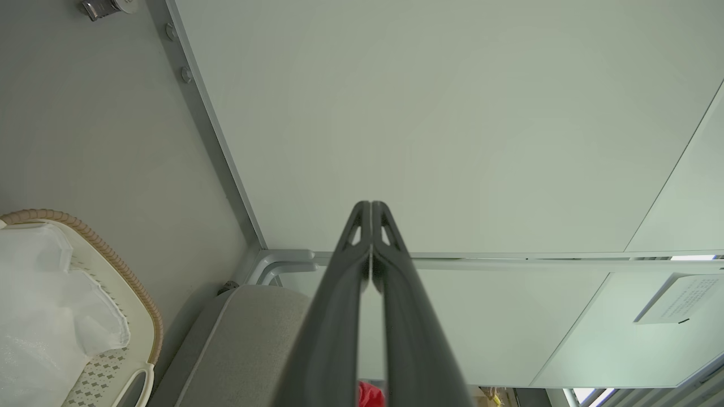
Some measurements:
Check whether the spot at pixel (318, 30) lies at a greater depth than the spot at pixel (593, 296). Return a boolean.
=> False
Which is nearer to the camera, would you say: the spot at pixel (477, 252) or the spot at pixel (541, 340)?
=> The spot at pixel (477, 252).
The spot at pixel (538, 18) — depth?
=> 19 in.
Say the depth of the spot at pixel (473, 20).
=> 20 in.
Guess how far the spot at pixel (137, 72) is from the lens.
=> 21 in.
